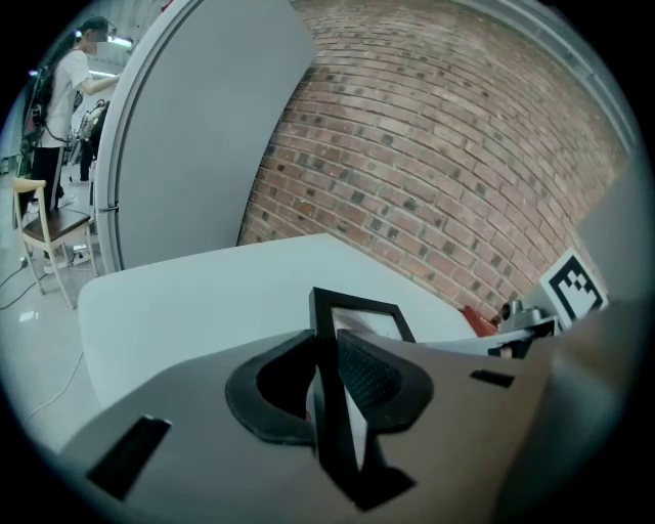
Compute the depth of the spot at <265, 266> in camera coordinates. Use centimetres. Approximately 21.0 cm
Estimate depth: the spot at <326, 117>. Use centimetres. Approximately 48.3 cm
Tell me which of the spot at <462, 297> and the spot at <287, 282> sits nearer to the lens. The spot at <287, 282>
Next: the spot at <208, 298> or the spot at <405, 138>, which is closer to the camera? The spot at <208, 298>
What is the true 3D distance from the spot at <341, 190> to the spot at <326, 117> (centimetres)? Approximately 32.0 cm
